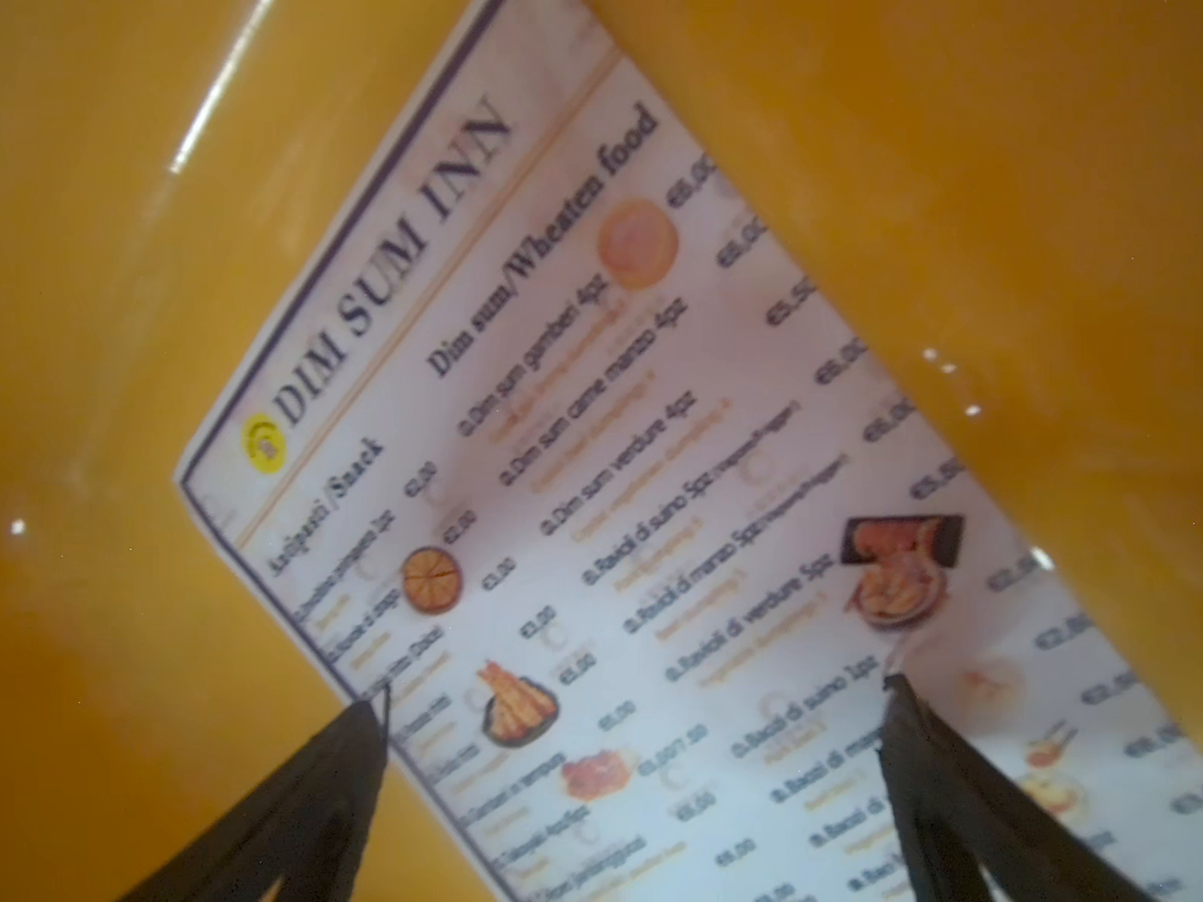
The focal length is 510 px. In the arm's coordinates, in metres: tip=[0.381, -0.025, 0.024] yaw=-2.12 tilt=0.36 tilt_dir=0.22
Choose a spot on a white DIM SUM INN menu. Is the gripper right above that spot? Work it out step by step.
White DIM SUM INN menu: pixel (573, 486)
Where the gripper would land: (645, 686)
Gap right in the image ≈ -0.015 m
Gap up in the image ≈ 0.040 m
Image right, in the arm's axes = (cos(yaw), sin(yaw)) = (cos(-2.12), sin(-2.12)) = (-0.522, -0.853)
Image up, in the arm's axes = (-sin(yaw), cos(yaw)) = (0.853, -0.522)
Move = gap right × image right + gap up × image up = -0.015 × (-0.522, -0.853) + 0.040 × (0.853, -0.522) = (0.042, -0.008) m
Goal = tip + move = (0.381, -0.025) + (0.042, -0.008) = (0.423, -0.033) m
Distance to move = √(0.042² + (-0.008)²) = 0.043 m
Lined up (within 0.02 m)? 0.043 ≥ 0.02, so no
